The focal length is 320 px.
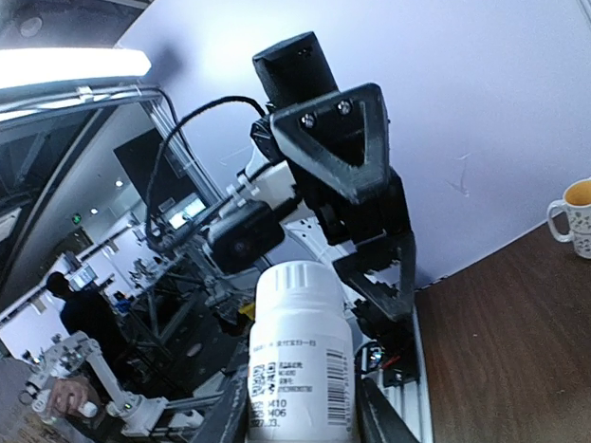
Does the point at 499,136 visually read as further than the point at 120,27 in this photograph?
No

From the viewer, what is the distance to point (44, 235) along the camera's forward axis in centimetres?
387.1

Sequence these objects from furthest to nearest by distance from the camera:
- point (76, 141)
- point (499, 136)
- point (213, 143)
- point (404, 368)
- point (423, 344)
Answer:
point (76, 141), point (213, 143), point (499, 136), point (423, 344), point (404, 368)

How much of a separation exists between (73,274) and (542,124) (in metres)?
3.712

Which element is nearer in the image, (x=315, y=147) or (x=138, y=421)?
(x=315, y=147)

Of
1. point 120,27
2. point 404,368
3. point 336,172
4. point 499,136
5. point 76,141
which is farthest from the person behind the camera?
point 76,141

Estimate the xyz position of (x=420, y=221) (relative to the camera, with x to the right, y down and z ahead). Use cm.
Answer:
(28.6, 0.0, 69.9)

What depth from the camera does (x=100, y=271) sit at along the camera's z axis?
3074 millimetres

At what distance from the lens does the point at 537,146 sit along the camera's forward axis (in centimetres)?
56.8

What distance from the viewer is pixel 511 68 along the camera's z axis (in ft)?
1.711

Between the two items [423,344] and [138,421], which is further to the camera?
[138,421]

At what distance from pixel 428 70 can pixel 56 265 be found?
11.582 ft

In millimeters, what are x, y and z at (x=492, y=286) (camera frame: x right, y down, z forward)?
(389, 127, 545)

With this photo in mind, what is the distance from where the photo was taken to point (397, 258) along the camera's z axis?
22.8 centimetres

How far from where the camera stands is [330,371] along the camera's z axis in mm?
77

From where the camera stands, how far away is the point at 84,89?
44.5cm

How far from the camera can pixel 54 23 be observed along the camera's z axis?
1.514 metres

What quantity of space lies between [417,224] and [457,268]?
0.160 meters

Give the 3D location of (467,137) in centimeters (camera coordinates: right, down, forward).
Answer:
(36.5, -17.9, 60.3)

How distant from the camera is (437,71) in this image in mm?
563

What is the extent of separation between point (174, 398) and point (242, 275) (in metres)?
2.065

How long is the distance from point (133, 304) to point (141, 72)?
3.269 meters

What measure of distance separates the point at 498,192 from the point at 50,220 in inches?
202.39
